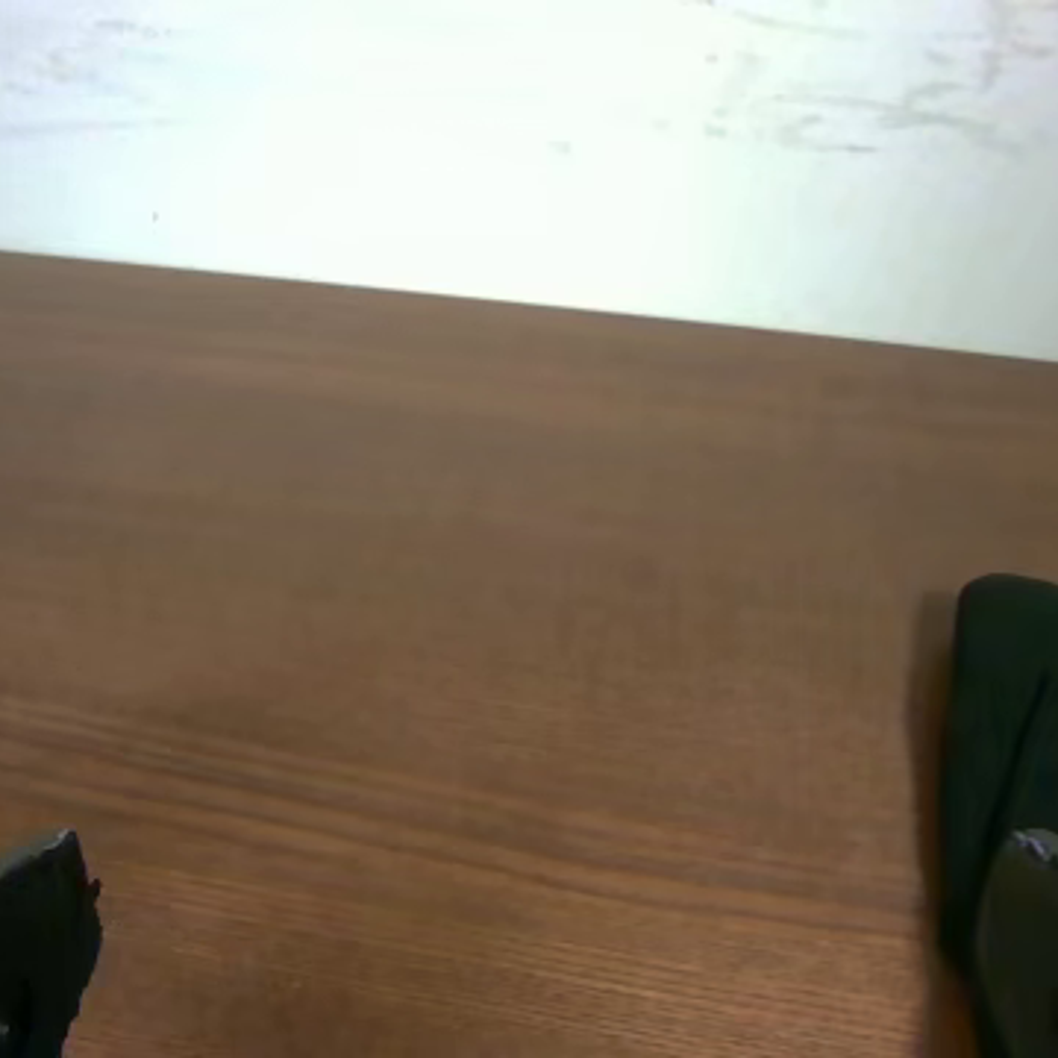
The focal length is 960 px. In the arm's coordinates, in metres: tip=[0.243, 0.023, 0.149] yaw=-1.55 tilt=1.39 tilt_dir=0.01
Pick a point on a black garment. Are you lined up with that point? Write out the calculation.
Black garment: at (1033, 721)
Where the gripper would land if lowered vertically: below the image
Gap right in the image ≈ 0.168 m
Gap up in the image ≈ 0.164 m
Image right, in the arm's axes = (cos(yaw), sin(yaw)) = (cos(-1.55), sin(-1.55)) = (0.021, -1.000)
Image up, in the arm's axes = (-sin(yaw), cos(yaw)) = (1.000, 0.021)
Move = gap right * image right + gap up * image up = 0.168 * (0.021, -1.000) + 0.164 * (1.000, 0.021) = (0.168, -0.165) m
Target = tip + move = (0.243, 0.023) + (0.168, -0.165) = (0.411, -0.142) m
Length of the move = sqrt(0.168^2 + (-0.165)^2) = 0.235 m
Lined up (within 0.02 m)? 0.235 >= 0.02, so no
